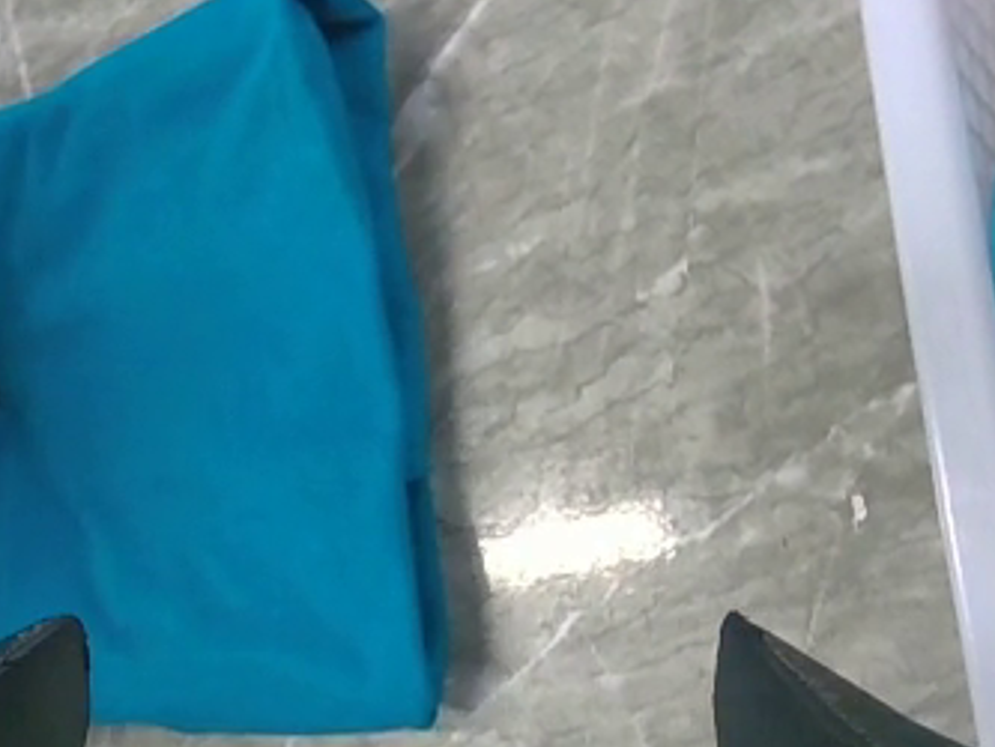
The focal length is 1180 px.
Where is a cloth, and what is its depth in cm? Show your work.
Location: (162, 249)
Edge pixels: (130, 47), (161, 725)
Span in pixels = √((161 - 130)² + (725 - 47)²) = 679 px
Physical span ≈ 22.3 cm
Distance from the camera = focal length · physical span / span in pixels = 1180 · 22.3 / 679 = 38.8 cm
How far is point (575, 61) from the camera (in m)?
0.356
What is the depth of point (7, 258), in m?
0.418
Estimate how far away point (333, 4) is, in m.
0.359
